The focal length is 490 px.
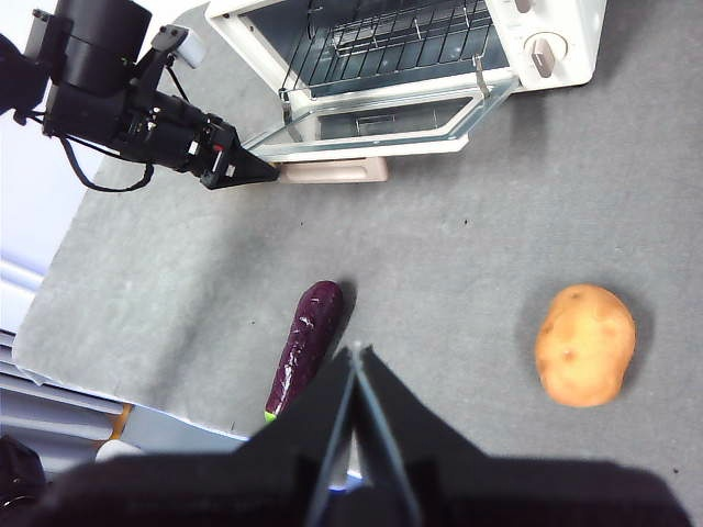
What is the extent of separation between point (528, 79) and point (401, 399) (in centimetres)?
45.6

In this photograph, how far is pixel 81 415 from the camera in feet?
5.191

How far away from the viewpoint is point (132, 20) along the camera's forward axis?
399mm

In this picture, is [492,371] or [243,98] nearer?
[492,371]

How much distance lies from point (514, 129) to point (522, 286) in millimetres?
177

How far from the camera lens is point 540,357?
14.37 inches

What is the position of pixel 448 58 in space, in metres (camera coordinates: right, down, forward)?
(0.098, -0.227, 0.554)

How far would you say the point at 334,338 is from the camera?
0.522m

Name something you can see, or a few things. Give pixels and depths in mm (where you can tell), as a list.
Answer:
- potato [586,344]: 348 mm
- wire rack [394,38]

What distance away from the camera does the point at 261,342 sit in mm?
571

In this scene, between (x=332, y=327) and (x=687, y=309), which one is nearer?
(x=687, y=309)

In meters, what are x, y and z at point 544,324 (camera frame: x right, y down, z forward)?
(0.141, 0.048, 0.382)

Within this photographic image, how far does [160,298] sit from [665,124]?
630 millimetres

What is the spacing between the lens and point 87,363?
0.716 meters

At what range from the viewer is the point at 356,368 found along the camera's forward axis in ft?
0.370

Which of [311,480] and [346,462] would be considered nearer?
[311,480]

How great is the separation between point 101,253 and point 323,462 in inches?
33.61

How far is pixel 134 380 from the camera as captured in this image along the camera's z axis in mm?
652
